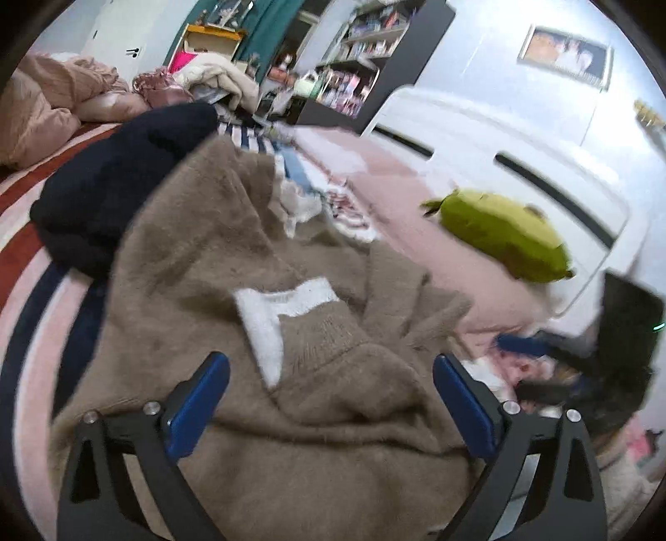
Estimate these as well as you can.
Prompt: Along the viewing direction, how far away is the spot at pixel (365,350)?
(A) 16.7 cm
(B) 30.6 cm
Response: (A) 16.7 cm

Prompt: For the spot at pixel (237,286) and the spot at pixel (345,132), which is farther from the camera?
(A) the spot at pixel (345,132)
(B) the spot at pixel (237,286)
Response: (A) the spot at pixel (345,132)

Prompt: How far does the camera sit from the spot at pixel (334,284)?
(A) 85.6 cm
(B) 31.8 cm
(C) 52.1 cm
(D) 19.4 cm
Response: (B) 31.8 cm

